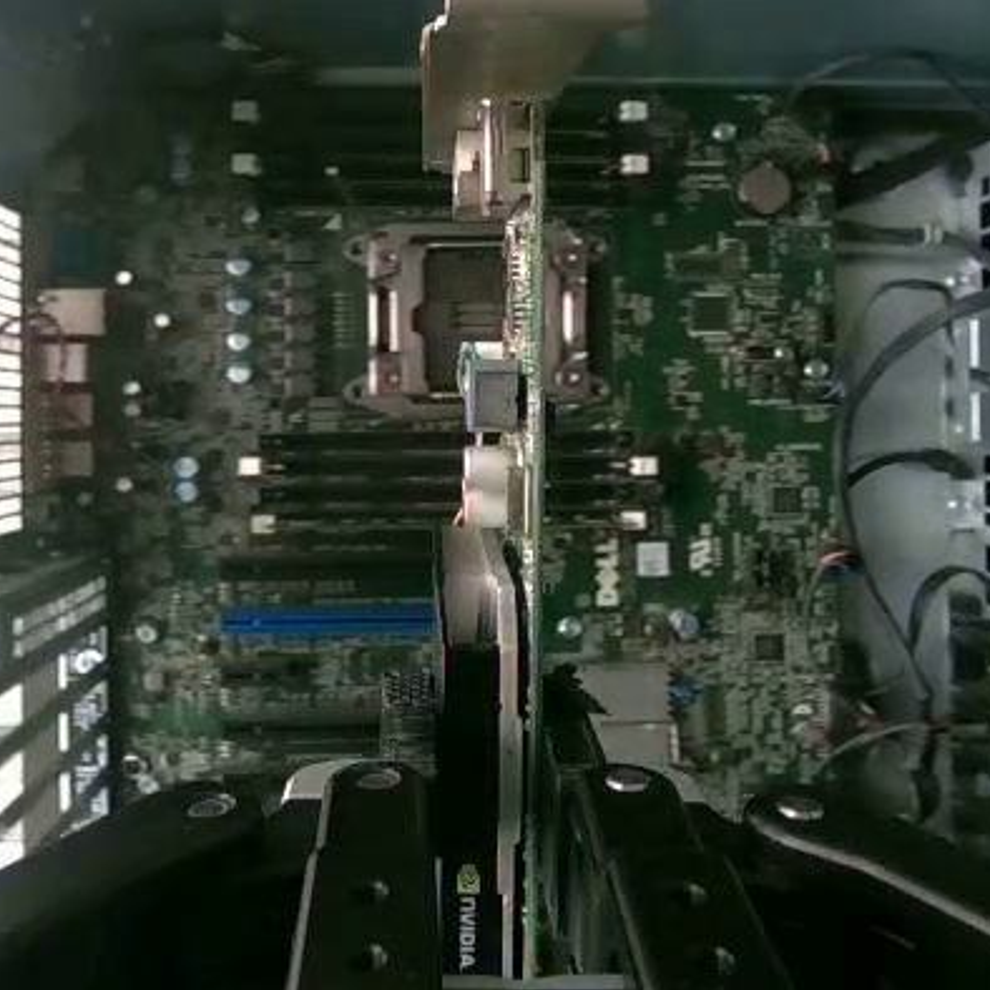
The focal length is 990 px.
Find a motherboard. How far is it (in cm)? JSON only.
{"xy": [300, 292], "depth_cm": 38.5}
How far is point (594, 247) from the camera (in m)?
0.389
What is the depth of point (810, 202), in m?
0.392
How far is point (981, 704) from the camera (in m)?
0.330
